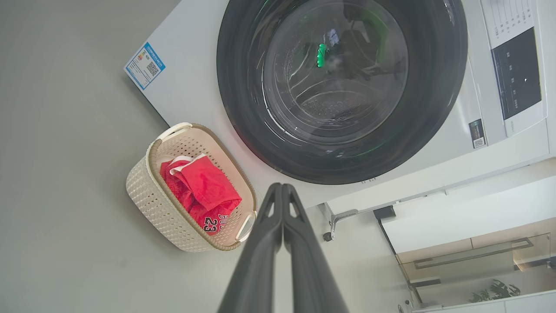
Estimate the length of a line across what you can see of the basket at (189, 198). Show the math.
Actual span ≈ 23.5 cm
Opposite edges: (155, 226), (235, 161)
Span in the image = √((235 − 155)² + (226 − 161)²) = 103 px
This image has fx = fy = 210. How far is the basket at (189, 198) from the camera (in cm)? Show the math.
Distance = focal length × actual span ÷ span in the image = 210 × 23.5 ÷ 103 = 47.9 cm
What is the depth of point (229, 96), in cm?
45.1
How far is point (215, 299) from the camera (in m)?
0.547
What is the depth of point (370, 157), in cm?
45.0
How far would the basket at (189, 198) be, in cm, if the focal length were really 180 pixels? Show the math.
Distance = focal length × actual span ÷ span in the image = 180 × 23.5 ÷ 103 = 41.1 cm
